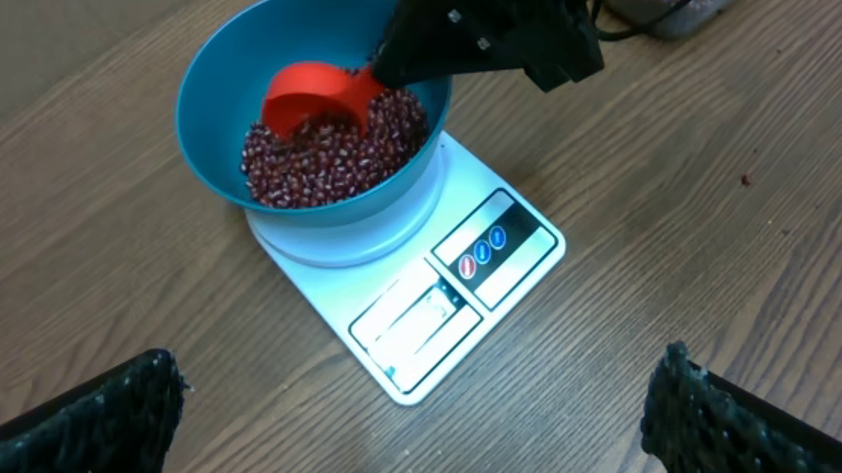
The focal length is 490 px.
[INFO] L/R of the blue bowl near column 320, row 21 w.r.t. gripper: left
[INFO] the blue bowl near column 320, row 21 forward distance from tips along the gripper's axis: 295 mm
[INFO] end effector lateral offset to the white scale near column 414, row 278: left: 5 mm
[INFO] the white scale near column 414, row 278 range from camera: 320 mm
